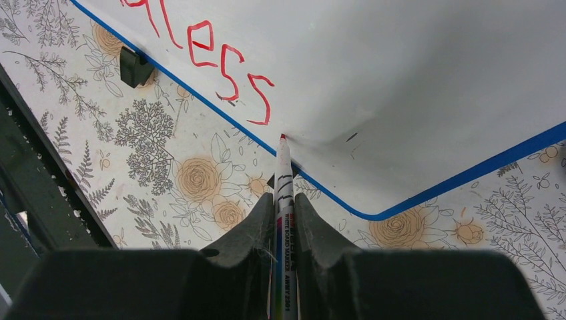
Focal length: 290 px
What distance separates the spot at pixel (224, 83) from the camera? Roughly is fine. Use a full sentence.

The spot at pixel (224, 83) lies at roughly 19 centimetres from the camera.

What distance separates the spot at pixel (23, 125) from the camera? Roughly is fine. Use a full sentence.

The spot at pixel (23, 125) lies at roughly 27 centimetres from the camera.

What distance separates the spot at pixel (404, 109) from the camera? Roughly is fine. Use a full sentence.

The spot at pixel (404, 109) lies at roughly 13 centimetres from the camera.

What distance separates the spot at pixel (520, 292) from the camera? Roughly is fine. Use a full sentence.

The spot at pixel (520, 292) lies at roughly 3 centimetres from the camera.

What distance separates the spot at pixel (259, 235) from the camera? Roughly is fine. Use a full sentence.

The spot at pixel (259, 235) lies at roughly 9 centimetres from the camera.

